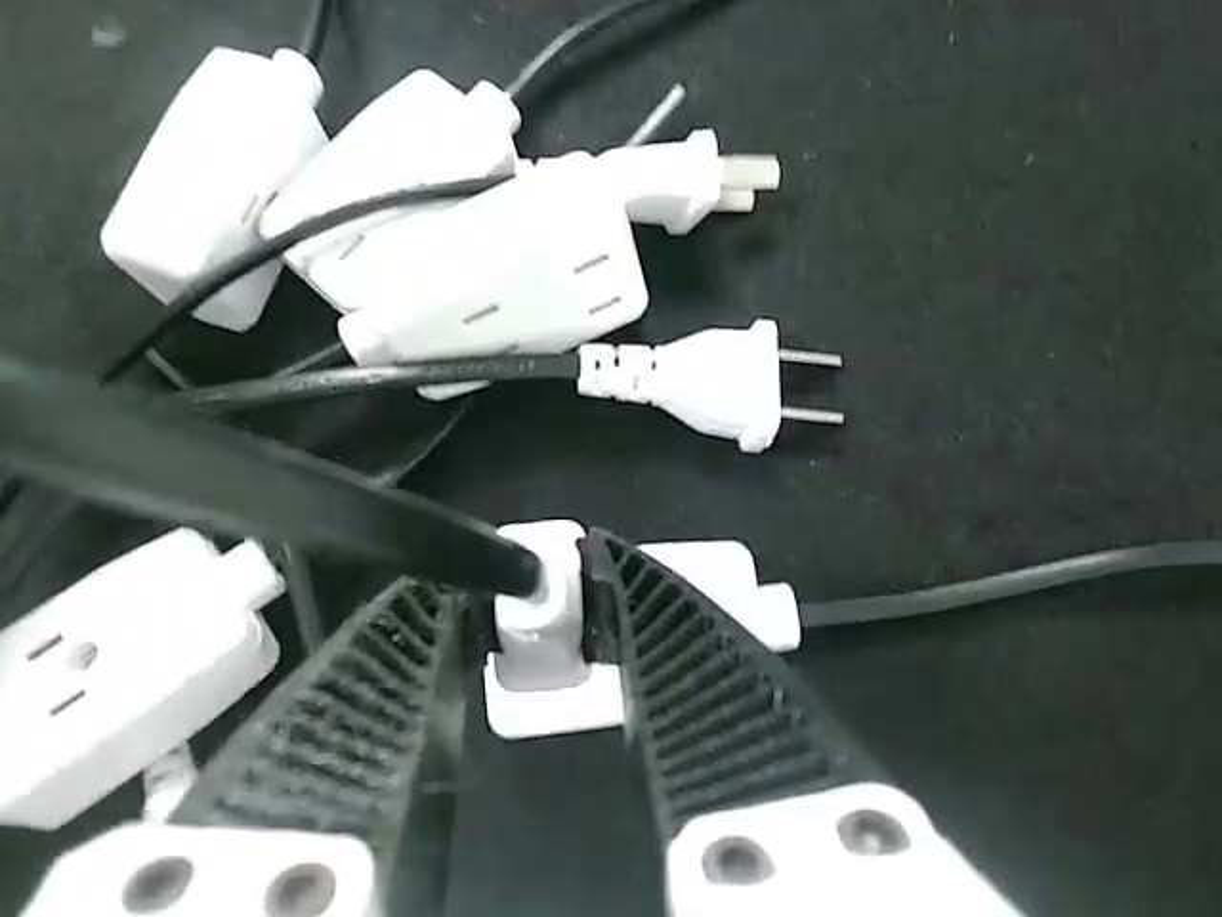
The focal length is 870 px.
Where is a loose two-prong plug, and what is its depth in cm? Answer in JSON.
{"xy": [715, 377], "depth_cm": 16.1}
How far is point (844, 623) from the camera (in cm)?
16.3
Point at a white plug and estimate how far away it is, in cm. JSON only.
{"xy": [543, 616], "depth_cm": 12.0}
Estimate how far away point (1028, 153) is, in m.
0.185
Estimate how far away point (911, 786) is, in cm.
15.6
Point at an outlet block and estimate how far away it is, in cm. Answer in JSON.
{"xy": [503, 270], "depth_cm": 15.1}
